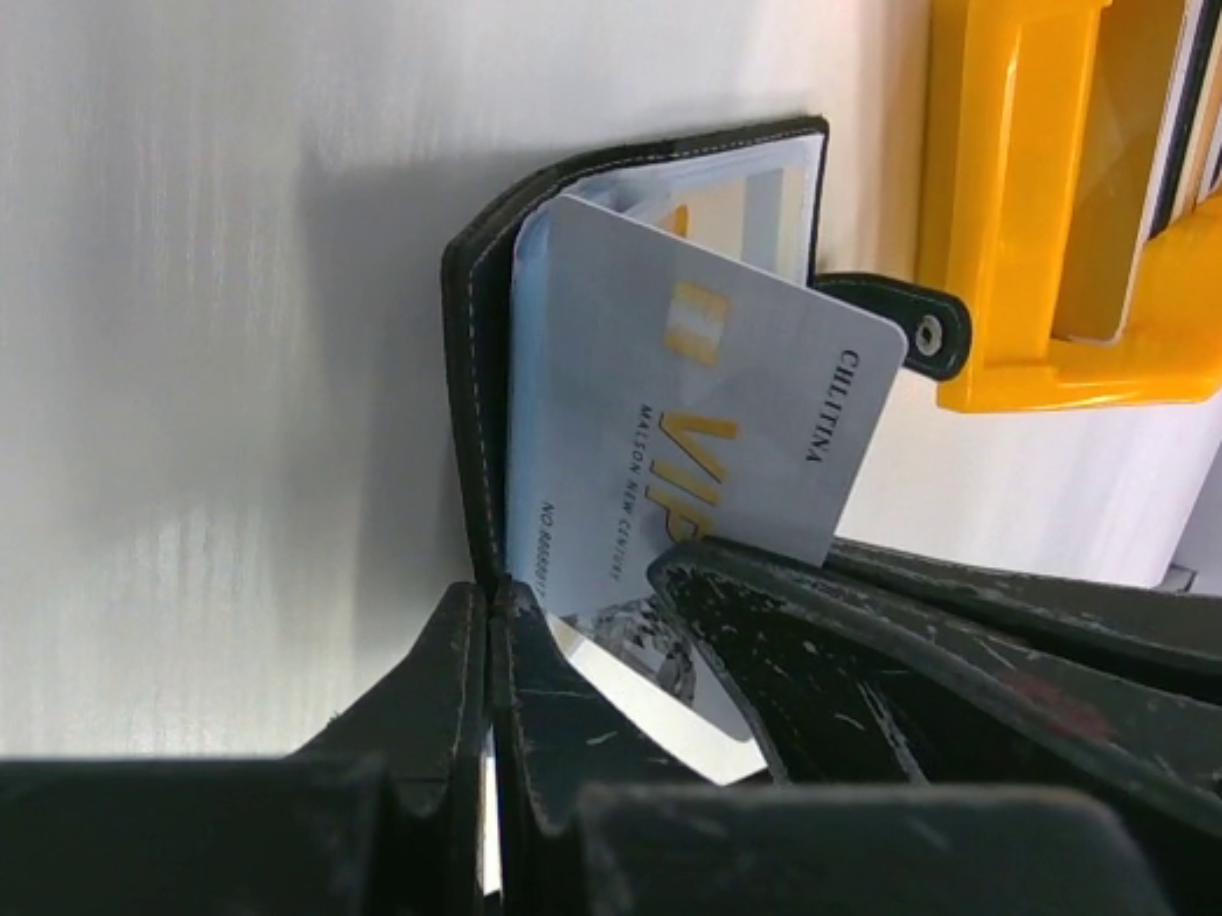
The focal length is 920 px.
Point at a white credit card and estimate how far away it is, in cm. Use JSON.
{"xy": [704, 398], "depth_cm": 12.6}
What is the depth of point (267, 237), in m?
0.146
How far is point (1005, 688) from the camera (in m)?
0.105
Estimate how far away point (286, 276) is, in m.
0.150
